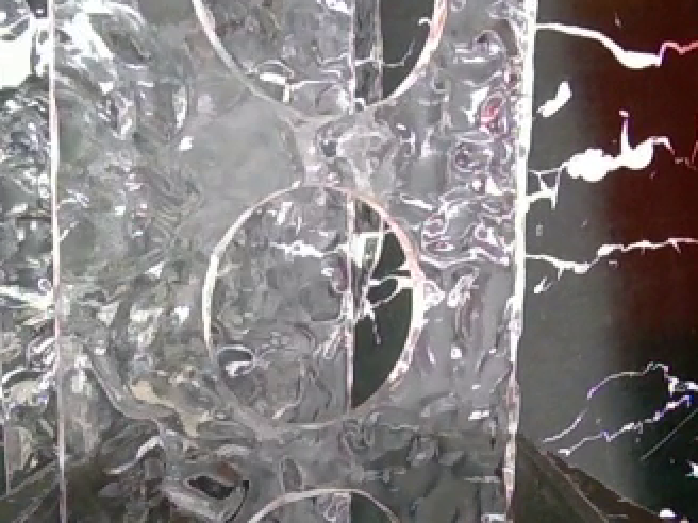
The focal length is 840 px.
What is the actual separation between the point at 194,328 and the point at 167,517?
0.091 ft

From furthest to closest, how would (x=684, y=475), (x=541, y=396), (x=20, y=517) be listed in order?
(x=684, y=475)
(x=541, y=396)
(x=20, y=517)

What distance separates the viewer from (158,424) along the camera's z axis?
0.11 metres

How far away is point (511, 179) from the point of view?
0.12 m

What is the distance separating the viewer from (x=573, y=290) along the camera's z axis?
8.86 inches

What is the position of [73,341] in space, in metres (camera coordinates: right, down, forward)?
(-0.036, 0.011, 0.108)

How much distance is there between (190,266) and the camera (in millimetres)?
110

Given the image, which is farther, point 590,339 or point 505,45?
point 590,339

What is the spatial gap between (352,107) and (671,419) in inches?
6.69

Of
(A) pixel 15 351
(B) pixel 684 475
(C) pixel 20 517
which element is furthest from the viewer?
(B) pixel 684 475

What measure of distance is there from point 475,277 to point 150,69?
0.05 meters

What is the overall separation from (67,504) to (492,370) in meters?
0.07

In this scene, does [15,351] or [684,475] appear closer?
[15,351]

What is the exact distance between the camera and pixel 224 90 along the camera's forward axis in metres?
0.11

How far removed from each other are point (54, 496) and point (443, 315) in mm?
60

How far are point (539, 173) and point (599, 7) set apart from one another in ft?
0.15

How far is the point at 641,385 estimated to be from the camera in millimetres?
235

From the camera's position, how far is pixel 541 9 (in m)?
0.22

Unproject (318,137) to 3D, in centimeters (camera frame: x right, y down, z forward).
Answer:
(-0.4, -1.6, 11.2)

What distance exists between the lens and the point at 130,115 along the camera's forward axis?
0.350 feet

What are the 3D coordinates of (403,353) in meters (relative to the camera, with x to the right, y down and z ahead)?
(0.008, 0.014, 0.120)

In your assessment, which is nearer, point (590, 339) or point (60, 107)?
point (60, 107)

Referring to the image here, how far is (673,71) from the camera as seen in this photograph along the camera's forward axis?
0.24m
